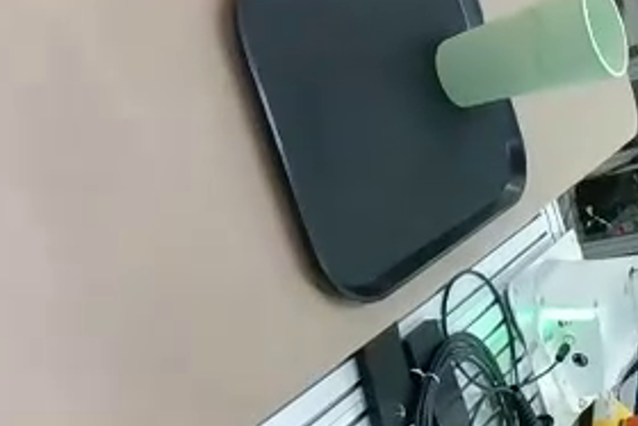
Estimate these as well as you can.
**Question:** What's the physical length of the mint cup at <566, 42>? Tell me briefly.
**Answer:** Probably 174 mm.

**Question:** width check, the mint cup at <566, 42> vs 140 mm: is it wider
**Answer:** no

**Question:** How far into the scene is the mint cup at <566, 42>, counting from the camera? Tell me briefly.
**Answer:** 675 mm, roughly.

